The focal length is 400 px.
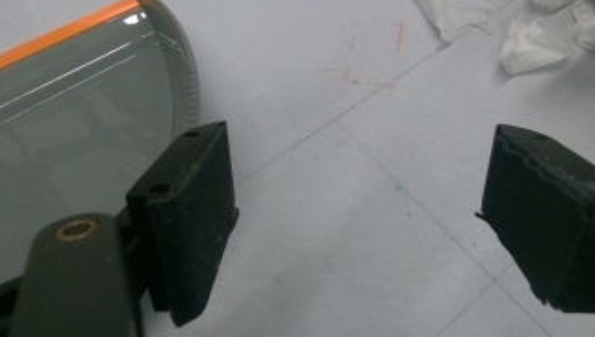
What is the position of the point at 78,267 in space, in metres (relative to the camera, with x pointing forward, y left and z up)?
(0.068, 0.035, -0.016)

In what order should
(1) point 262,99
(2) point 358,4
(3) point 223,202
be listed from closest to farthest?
(3) point 223,202 < (1) point 262,99 < (2) point 358,4

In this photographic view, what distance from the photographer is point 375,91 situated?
0.608 feet

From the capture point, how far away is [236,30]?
0.210 metres

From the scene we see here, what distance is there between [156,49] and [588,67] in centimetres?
21.0

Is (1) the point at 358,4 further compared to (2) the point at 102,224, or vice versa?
(1) the point at 358,4

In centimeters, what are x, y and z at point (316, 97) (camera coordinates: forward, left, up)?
(18.6, -0.9, 3.2)

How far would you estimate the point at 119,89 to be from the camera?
19.5 cm

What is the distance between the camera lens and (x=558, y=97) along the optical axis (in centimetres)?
17.6

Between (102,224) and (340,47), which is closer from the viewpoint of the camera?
(102,224)

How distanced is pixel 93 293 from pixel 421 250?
0.115 metres

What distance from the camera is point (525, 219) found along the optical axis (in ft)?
0.294

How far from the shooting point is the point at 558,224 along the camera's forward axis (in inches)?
3.04

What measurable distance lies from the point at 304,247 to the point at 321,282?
0.049 ft

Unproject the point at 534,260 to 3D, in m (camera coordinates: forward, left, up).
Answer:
(0.086, -0.054, -0.021)

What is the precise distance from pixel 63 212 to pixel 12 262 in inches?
0.94

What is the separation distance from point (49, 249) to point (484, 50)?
7.65 inches

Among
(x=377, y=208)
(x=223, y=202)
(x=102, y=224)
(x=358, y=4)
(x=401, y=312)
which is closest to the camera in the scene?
(x=102, y=224)

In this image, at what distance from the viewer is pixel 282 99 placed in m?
0.186

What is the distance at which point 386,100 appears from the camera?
0.182 metres

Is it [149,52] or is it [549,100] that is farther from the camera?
[149,52]

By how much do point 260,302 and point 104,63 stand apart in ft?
0.452

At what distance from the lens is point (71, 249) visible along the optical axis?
0.073 m
